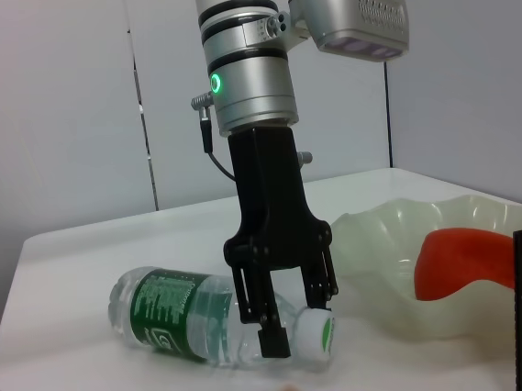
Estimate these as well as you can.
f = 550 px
1. Measure the width of the white cap near (x=315, y=326) from the image. Round it.
1 inch
2. Distance of the white cap near (x=315, y=326) from the lens? Round it.
14 inches
